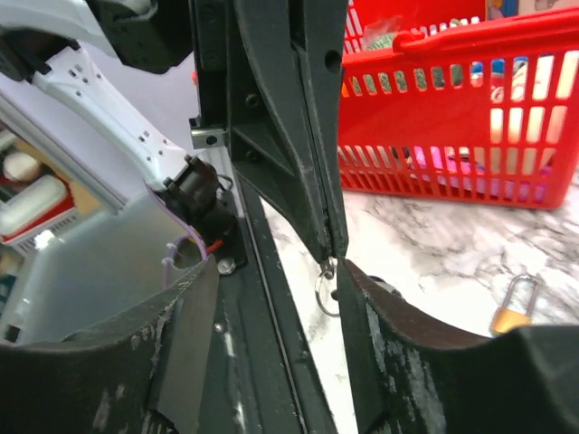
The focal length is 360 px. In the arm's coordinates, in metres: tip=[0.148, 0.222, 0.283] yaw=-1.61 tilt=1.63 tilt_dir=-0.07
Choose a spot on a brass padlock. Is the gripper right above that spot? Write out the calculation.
Brass padlock: pixel (507, 316)
Spot straight below the gripper: (400, 425)
Gap right in the picture ≈ 0.123 m
Gap up in the picture ≈ 0.077 m
Picture right, in the arm's axes = (cos(yaw), sin(yaw)) = (cos(-1.61), sin(-1.61)) = (-0.039, -0.999)
Picture up, in the arm's axes = (-sin(yaw), cos(yaw)) = (0.999, -0.039)
Move = gap right * picture right + gap up * picture up = 0.123 * (-0.039, -0.999) + 0.077 * (0.999, -0.039) = (0.072, -0.126) m
Goal = tip + move = (0.148, 0.222) + (0.072, -0.126) = (0.220, 0.096) m
Length of the move = sqrt(0.072^2 + (-0.126)^2) = 0.145 m
Lined up (within 0.02 m)? 0.145 >= 0.02, so no
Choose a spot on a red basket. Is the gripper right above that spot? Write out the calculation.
Red basket: pixel (414, 140)
Spot straight below the gripper: (400, 425)
Gap right in the picture ≈ 0.093 m
Gap up in the picture ≈ 0.239 m
Picture right, in the arm's axes = (cos(yaw), sin(yaw)) = (cos(-1.61), sin(-1.61)) = (-0.039, -0.999)
Picture up, in the arm's axes = (-sin(yaw), cos(yaw)) = (0.999, -0.039)
Move = gap right * picture right + gap up * picture up = 0.093 * (-0.039, -0.999) + 0.239 * (0.999, -0.039) = (0.235, -0.102) m
Goal = tip + move = (0.148, 0.222) + (0.235, -0.102) = (0.383, 0.120) m
Length of the move = sqrt(0.235^2 + (-0.102)^2) = 0.256 m
Lined up (within 0.02 m)? 0.256 >= 0.02, so no
